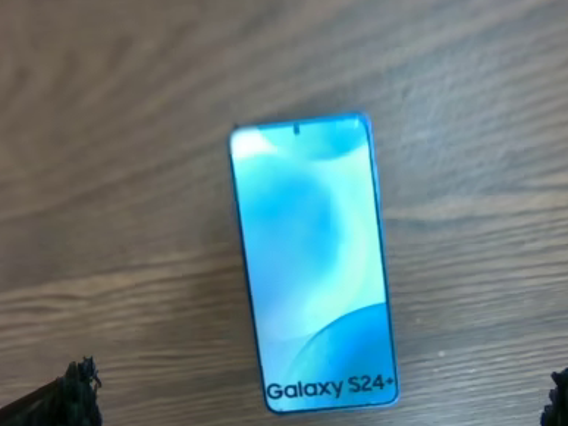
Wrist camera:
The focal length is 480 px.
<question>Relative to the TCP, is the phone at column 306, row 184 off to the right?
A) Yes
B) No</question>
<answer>B</answer>
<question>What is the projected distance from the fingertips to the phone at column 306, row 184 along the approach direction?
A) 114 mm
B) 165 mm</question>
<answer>B</answer>
